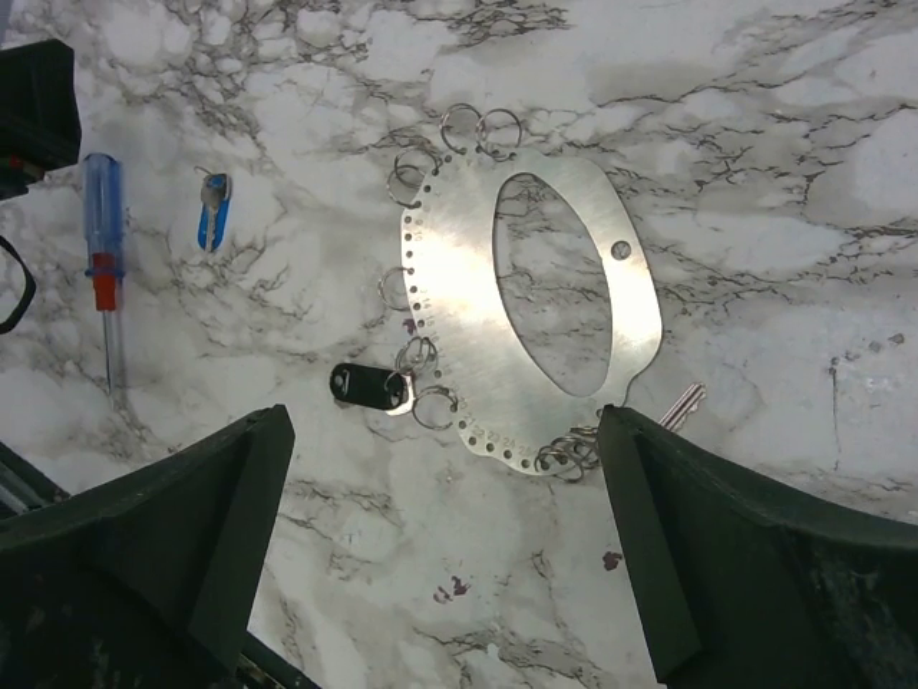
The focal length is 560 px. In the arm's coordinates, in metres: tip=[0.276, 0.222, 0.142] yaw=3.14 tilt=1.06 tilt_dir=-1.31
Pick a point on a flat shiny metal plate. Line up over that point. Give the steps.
Flat shiny metal plate: at (538, 280)
Going straight down, the gripper lands at: (568, 422)
Error right in the image ≈ -0.011 m
Error up in the image ≈ 0.069 m
Image right, in the arm's axes = (cos(yaw), sin(yaw)) = (cos(3.14), sin(3.14)) = (-1.000, 0.002)
Image up, in the arm's axes = (-sin(yaw), cos(yaw)) = (-0.002, -1.000)
Move = error right × image right + error up × image up = -0.011 × (-1.000, 0.002) + 0.069 × (-0.002, -1.000) = (0.011, -0.069) m
New position = tip + move = (0.276, 0.222) + (0.011, -0.069) = (0.287, 0.153) m
Length of the move = √(0.011² + (-0.069)²) = 0.070 m
Lined up to begin with (within 0.02 m)? 0.070 ≥ 0.02, so no
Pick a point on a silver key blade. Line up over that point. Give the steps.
Silver key blade: at (684, 406)
Going straight down, the gripper lands at: (568, 422)
Error right in the image ≈ 0.051 m
Error up in the image ≈ 0.005 m
Image right, in the arm's axes = (cos(yaw), sin(yaw)) = (cos(3.14), sin(3.14)) = (-1.000, 0.002)
Image up, in the arm's axes = (-sin(yaw), cos(yaw)) = (-0.002, -1.000)
Move = error right × image right + error up × image up = 0.051 × (-1.000, 0.002) + 0.005 × (-0.002, -1.000) = (-0.051, -0.005) m
New position = tip + move = (0.276, 0.222) + (-0.051, -0.005) = (0.225, 0.217) m
Length of the move = √((-0.051)² + (-0.005)²) = 0.051 m
Lined up to begin with (within 0.02 m)? 0.051 ≥ 0.02, so no
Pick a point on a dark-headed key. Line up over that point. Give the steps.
Dark-headed key: at (370, 385)
Going straight down, the gripper lands at: (568, 422)
Error right in the image ≈ -0.107 m
Error up in the image ≈ 0.022 m
Image right, in the arm's axes = (cos(yaw), sin(yaw)) = (cos(3.14), sin(3.14)) = (-1.000, 0.002)
Image up, in the arm's axes = (-sin(yaw), cos(yaw)) = (-0.002, -1.000)
Move = error right × image right + error up × image up = -0.107 × (-1.000, 0.002) + 0.022 × (-0.002, -1.000) = (0.107, -0.022) m
New position = tip + move = (0.276, 0.222) + (0.107, -0.022) = (0.383, 0.200) m
Length of the move = √(0.107² + (-0.022)²) = 0.109 m
Lined up to begin with (within 0.02 m)? 0.109 ≥ 0.02, so no
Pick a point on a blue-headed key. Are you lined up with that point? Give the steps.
Blue-headed key: at (213, 214)
Going straight down, the gripper lands at: (568, 422)
Error right in the image ≈ -0.235 m
Error up in the image ≈ 0.143 m
Image right, in the arm's axes = (cos(yaw), sin(yaw)) = (cos(3.14), sin(3.14)) = (-1.000, 0.002)
Image up, in the arm's axes = (-sin(yaw), cos(yaw)) = (-0.002, -1.000)
Move = error right × image right + error up × image up = -0.235 × (-1.000, 0.002) + 0.143 × (-0.002, -1.000) = (0.235, -0.143) m
New position = tip + move = (0.276, 0.222) + (0.235, -0.143) = (0.511, 0.079) m
Length of the move = √(0.235² + (-0.143)²) = 0.275 m
Lined up (within 0.02 m)? 0.275 ≥ 0.02, so no
